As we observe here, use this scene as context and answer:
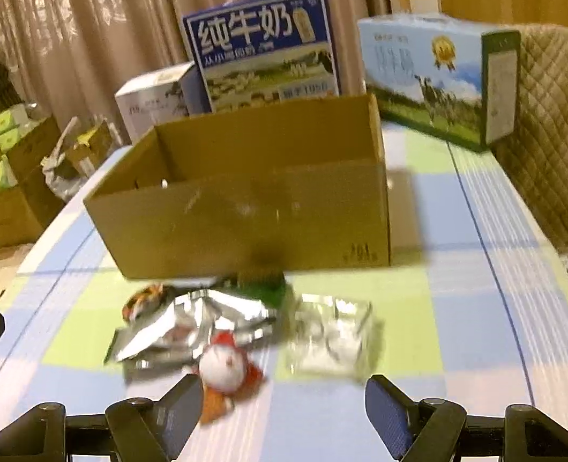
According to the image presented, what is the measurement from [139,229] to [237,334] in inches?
6.96

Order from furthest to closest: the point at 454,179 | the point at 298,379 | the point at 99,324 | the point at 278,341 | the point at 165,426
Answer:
the point at 454,179 → the point at 99,324 → the point at 278,341 → the point at 298,379 → the point at 165,426

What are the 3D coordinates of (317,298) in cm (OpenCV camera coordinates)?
(3.3, 6.5, 38.8)

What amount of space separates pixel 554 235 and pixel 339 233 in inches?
27.37

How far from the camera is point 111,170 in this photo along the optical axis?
1.584 feet

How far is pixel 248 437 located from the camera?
0.29 meters

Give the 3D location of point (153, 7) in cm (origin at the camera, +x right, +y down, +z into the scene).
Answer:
(-53.4, -95.2, 143.5)

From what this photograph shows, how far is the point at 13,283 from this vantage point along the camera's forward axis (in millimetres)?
562

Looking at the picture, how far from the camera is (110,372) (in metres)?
0.37

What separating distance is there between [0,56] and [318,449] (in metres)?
2.36

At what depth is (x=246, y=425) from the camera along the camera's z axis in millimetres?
300

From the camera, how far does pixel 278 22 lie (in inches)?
22.58

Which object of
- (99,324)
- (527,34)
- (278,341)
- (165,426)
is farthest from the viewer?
(527,34)

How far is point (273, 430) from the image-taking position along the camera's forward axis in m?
0.29

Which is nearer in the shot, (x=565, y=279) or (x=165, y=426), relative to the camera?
(x=165, y=426)

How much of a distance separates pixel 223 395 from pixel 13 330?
1.188ft

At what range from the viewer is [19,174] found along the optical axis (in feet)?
3.76

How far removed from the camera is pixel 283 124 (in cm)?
56.1

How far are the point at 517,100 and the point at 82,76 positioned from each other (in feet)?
5.87

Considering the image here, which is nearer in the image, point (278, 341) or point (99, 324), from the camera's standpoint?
point (278, 341)

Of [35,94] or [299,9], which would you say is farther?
[35,94]

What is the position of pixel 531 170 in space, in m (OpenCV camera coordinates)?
(0.521, -0.144, 0.731)

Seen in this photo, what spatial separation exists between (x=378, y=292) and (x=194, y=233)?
20.4cm
